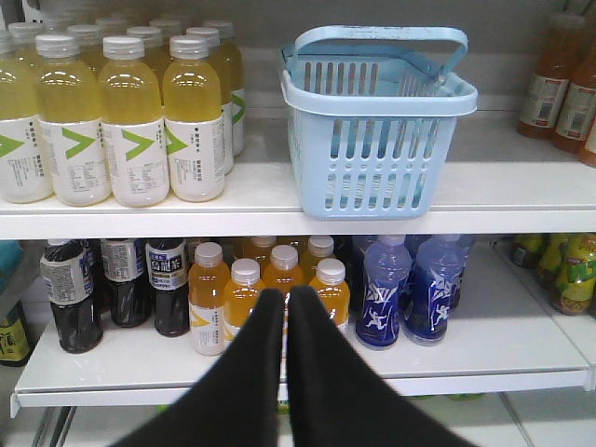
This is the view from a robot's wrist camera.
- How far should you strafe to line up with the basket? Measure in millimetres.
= right by 88
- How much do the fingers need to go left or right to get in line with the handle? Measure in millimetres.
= right by 52
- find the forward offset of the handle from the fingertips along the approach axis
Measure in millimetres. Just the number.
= 344
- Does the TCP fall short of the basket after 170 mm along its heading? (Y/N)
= Y.
